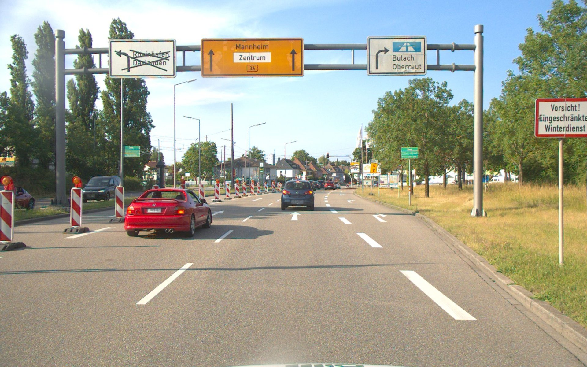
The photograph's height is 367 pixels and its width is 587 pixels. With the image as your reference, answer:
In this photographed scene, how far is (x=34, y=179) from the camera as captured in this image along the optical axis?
52.4 metres

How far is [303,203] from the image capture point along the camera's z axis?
24116 mm

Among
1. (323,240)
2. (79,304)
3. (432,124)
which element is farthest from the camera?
(432,124)

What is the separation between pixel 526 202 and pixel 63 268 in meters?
21.9

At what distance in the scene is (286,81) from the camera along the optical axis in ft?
66.6

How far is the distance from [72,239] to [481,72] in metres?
15.7

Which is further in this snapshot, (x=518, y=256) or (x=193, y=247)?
(x=193, y=247)

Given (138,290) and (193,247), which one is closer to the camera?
(138,290)

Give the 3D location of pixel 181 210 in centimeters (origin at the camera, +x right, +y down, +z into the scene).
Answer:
(-285, 70, 1202)

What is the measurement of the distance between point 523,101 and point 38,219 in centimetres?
2435

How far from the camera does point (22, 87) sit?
7686cm

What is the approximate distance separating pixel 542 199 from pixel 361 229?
42.9ft

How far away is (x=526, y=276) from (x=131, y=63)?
17439 mm

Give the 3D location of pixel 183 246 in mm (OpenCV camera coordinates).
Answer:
(-2600, 1416, 11185)

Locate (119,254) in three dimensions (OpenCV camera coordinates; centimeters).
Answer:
(-355, 141, 984)

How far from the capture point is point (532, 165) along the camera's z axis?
6718cm

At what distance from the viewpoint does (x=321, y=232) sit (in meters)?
14.4

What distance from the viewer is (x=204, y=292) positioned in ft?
21.8

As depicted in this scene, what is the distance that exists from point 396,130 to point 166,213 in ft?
102

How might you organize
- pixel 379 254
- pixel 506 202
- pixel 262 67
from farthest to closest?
1. pixel 506 202
2. pixel 262 67
3. pixel 379 254

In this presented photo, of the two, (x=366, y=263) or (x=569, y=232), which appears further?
(x=569, y=232)

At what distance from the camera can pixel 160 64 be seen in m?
20.2

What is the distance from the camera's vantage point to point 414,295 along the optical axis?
6650 millimetres
